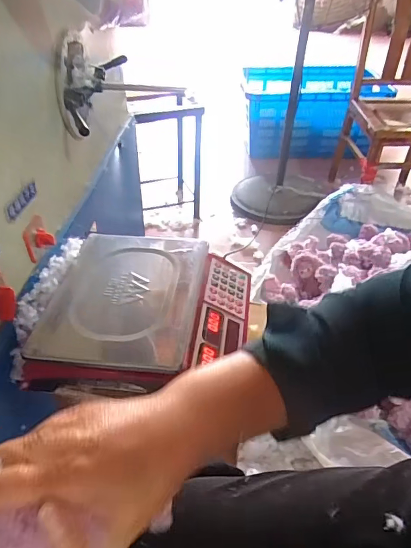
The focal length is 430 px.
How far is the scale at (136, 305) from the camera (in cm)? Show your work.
Endpoints: (28, 332), (247, 332)
Physical size ≈ 35.9 cm
Size in the image = 247 - 28 = 219 px
Depth = focal length * physical size / size in the image = 430 * 35.9 / 219 = 70.5 cm
